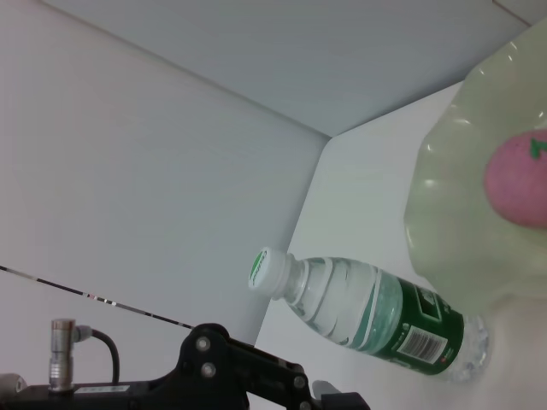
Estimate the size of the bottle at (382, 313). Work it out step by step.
Actual size ≈ 17.7 cm
Endpoints: (251, 269), (486, 349)
Size in pixels = √((486 - 251)² + (349 - 269)²) = 248 px
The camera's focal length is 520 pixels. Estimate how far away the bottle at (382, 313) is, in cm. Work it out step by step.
Depth = focal length · actual size / size in pixels = 520 · 17.7 / 248 = 37.1 cm
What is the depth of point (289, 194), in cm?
83.1
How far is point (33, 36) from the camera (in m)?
0.705
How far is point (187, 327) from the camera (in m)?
0.780
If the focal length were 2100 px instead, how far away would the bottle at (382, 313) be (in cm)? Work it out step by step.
Depth = focal length · actual size / size in pixels = 2100 · 17.7 / 248 = 149.9 cm
